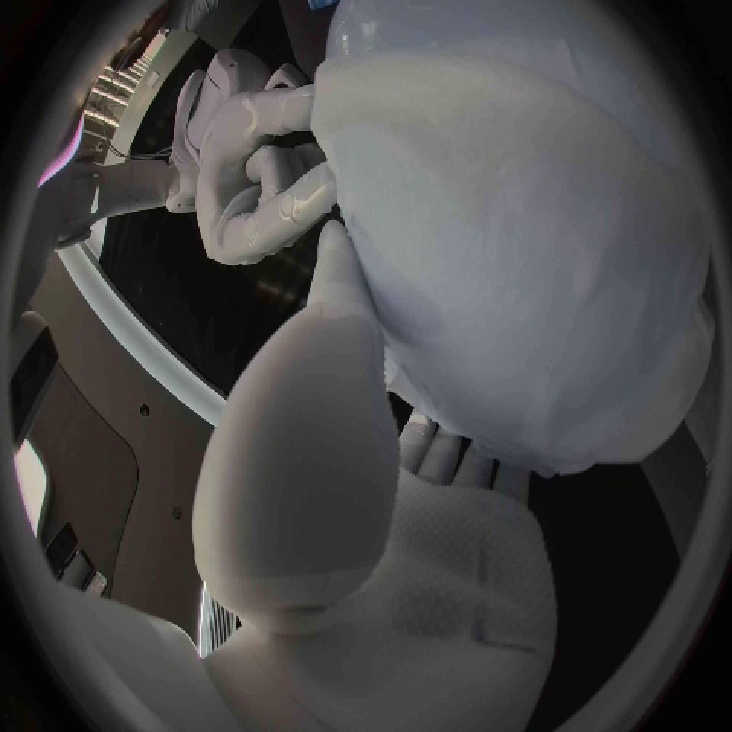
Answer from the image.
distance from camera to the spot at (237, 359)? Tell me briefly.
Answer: About 4.4 ft from the camera.
